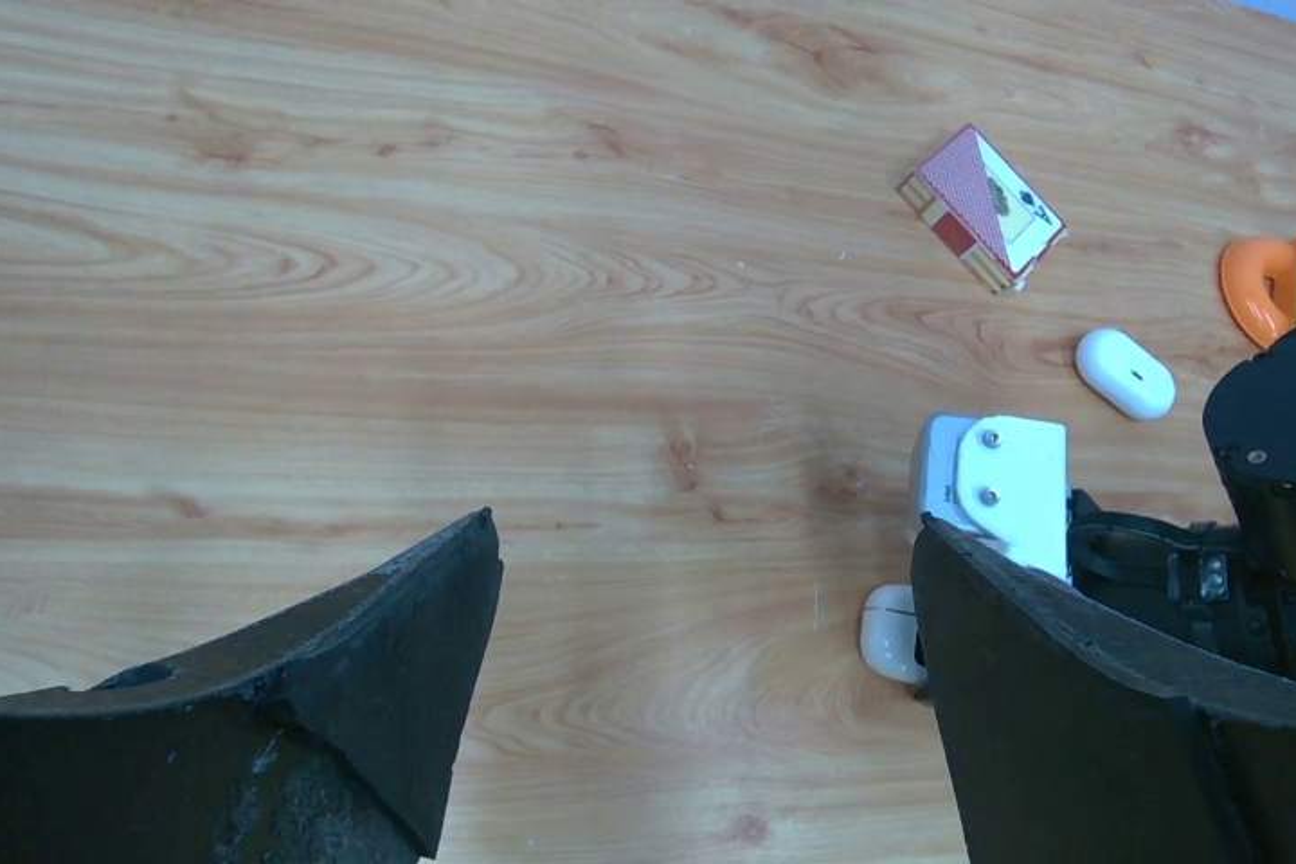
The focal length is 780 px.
Grasp planning: width of the plain white oval pebble? Answer: 3.9 centimeters
The plain white oval pebble length? Answer: 6.8 centimeters
